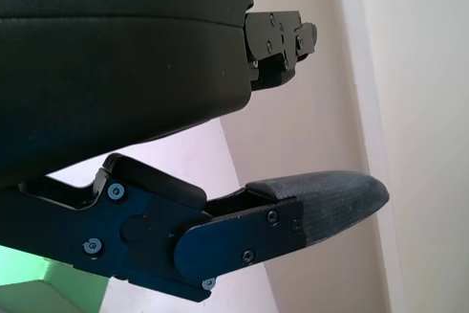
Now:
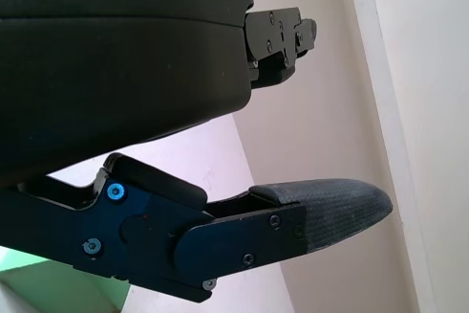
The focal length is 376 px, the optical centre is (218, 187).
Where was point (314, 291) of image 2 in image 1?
[292, 269]
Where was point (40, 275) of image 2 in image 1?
[19, 290]
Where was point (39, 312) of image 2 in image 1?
out of view
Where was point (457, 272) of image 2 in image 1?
[426, 251]
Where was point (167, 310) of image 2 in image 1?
[145, 301]
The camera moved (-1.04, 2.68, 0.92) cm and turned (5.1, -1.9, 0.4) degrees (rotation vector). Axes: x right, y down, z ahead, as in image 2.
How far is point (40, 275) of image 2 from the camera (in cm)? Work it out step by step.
Match in image 1: (19, 290)
Lens distortion: small
Without the rotation = (19, 290) rotated by (-5.1, 1.9, -0.4) degrees = (30, 326)
Shift in y = 326 − 275 = 51 px
Pixels from centre = 326 − 187 = 139 px
Depth = (focal length × move down − pixels from centre × move ahead) / shift = (376 × 2.68 − 139 × 0.92) / 51 = (1007.68 − 127.88) / 51 = 879.8 / 51 = 17.3 cm
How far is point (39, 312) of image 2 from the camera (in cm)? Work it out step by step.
Match in image 1: out of view, so can't triangulate
Estimated depth ≈ 18.8 cm
